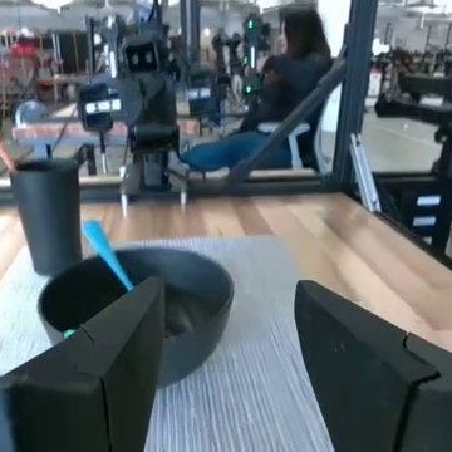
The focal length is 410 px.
In the left-right direction, the dark bowl at 86,288 is displaced from the claw by 11.3 cm left.
Depth-wise, along the approach, the dark bowl at 86,288 lies in front of the fingers by 22.5 cm.
